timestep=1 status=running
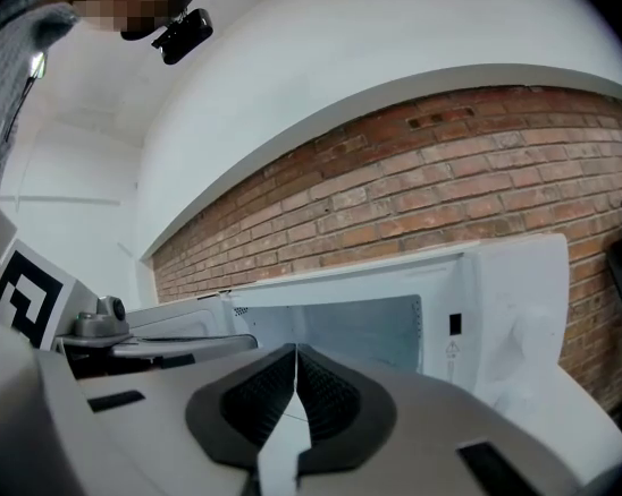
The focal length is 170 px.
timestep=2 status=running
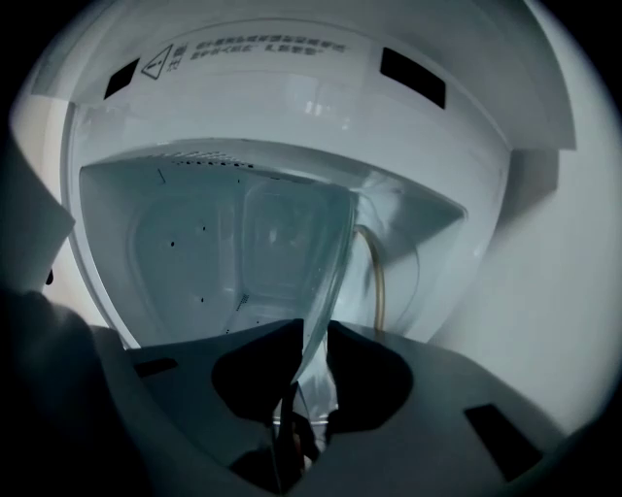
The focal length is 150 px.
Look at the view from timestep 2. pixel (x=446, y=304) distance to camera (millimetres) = 73
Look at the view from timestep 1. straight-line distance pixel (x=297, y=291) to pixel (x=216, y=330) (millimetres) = 172
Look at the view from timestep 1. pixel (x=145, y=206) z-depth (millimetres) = 1183
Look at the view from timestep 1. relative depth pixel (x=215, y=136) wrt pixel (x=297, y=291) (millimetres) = 443
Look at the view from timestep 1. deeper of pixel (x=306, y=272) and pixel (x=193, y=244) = pixel (x=193, y=244)
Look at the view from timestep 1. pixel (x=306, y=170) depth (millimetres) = 600
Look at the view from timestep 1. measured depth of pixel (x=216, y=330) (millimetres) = 247
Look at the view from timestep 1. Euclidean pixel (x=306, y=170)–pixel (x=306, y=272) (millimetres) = 367
